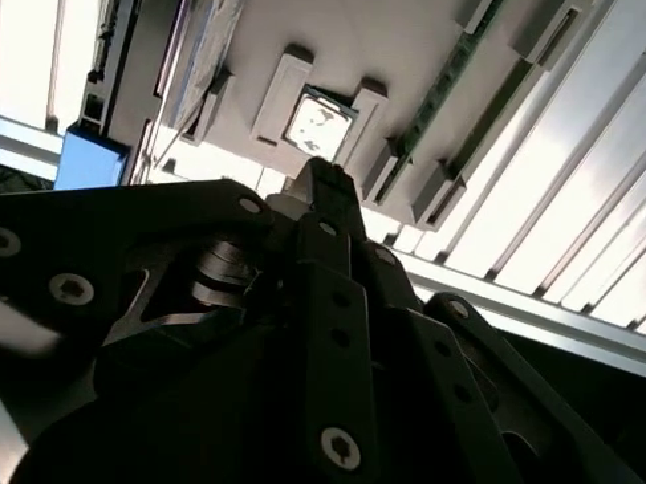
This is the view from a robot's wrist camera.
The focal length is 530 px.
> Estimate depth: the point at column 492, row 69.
Around 29.5 centimetres
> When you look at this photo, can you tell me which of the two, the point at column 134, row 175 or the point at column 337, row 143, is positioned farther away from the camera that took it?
The point at column 337, row 143
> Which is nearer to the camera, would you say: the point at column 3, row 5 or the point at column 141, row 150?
The point at column 141, row 150
